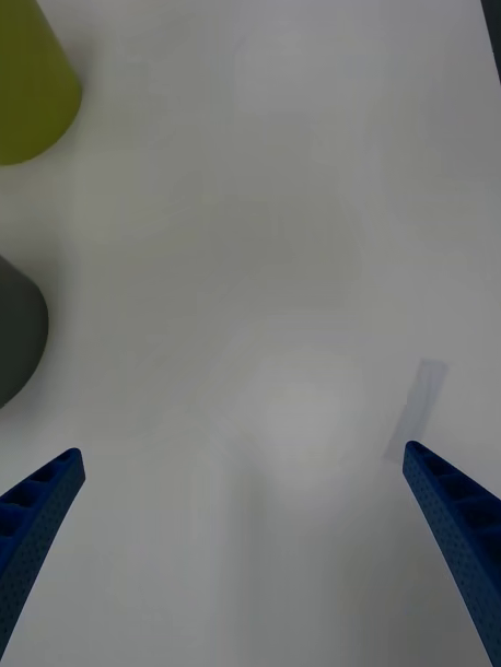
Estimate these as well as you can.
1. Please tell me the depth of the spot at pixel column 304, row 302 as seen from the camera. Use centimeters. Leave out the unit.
37.2
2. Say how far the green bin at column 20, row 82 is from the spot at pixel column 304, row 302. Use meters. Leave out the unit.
0.350
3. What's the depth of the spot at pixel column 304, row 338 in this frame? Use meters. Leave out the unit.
0.361
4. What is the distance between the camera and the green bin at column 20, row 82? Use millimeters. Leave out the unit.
415
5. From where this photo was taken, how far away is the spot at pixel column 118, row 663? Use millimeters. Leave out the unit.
305
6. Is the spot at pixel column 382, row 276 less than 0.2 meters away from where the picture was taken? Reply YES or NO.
NO.
